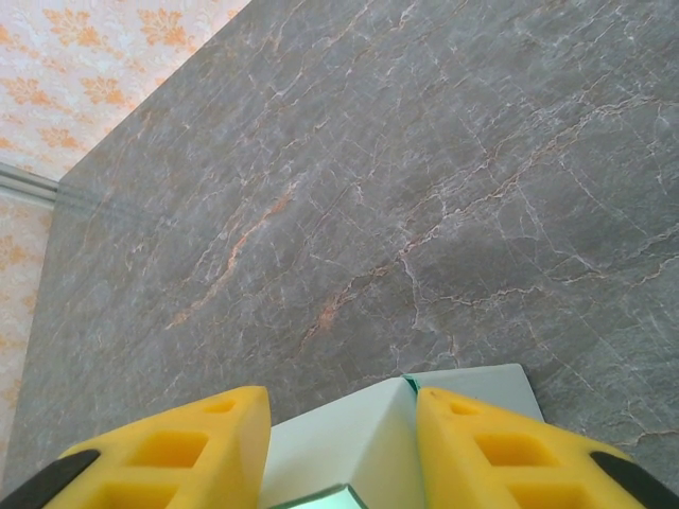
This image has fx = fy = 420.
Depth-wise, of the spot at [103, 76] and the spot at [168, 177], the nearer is the spot at [168, 177].
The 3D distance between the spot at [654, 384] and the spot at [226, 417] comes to 16 cm.
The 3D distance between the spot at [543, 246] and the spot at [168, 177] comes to 38 cm.
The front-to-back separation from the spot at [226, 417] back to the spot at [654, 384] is 8 cm.
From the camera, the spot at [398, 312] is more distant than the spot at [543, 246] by 4 cm.
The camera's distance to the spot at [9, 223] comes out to 67 cm.
